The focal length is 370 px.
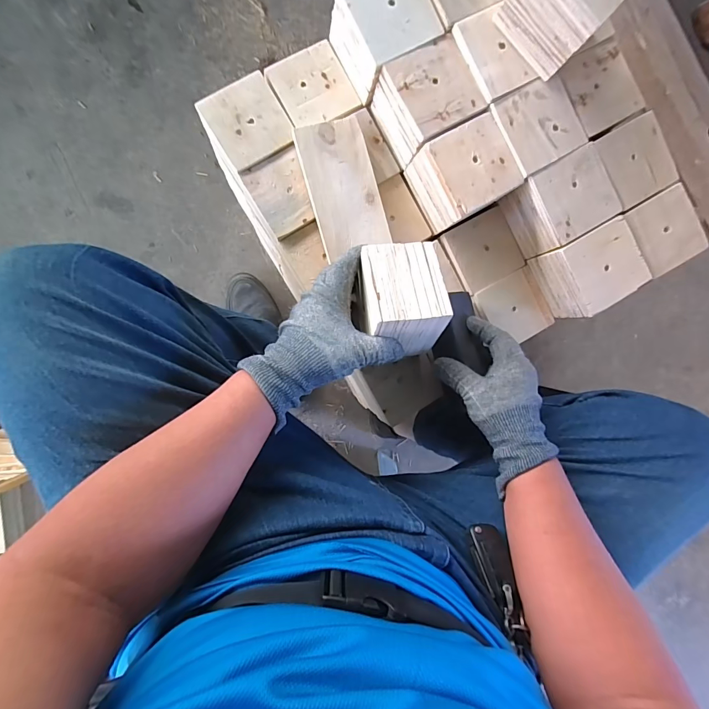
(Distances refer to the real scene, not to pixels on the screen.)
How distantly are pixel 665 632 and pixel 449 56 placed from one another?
1.309m

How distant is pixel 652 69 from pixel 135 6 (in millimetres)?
1072

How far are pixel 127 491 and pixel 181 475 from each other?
1.40 inches

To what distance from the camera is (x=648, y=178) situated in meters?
0.458

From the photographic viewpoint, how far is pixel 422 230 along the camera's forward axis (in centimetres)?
50.1

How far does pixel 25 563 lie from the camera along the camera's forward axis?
22.8 cm

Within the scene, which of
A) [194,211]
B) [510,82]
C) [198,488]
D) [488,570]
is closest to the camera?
[198,488]

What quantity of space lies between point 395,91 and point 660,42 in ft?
2.575

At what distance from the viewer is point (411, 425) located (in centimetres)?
69.2

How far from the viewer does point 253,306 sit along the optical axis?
71.6cm

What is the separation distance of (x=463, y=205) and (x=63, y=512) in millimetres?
457

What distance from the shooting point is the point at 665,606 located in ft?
3.010

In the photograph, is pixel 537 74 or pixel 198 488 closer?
pixel 198 488

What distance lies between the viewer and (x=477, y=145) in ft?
1.408

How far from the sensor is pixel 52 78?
28.62 inches

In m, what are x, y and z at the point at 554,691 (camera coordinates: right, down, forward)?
(0.166, 0.279, 0.311)

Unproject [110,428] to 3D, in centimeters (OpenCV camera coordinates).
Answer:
(-20.6, 6.2, 31.5)

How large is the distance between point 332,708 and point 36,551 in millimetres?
201

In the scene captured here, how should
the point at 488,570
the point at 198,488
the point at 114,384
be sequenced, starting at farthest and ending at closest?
1. the point at 488,570
2. the point at 114,384
3. the point at 198,488

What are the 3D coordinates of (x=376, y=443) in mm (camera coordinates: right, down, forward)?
(47, 192, 812)

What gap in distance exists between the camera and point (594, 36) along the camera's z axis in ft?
1.436

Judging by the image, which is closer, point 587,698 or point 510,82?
point 587,698

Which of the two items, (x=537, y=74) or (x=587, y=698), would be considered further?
(x=537, y=74)
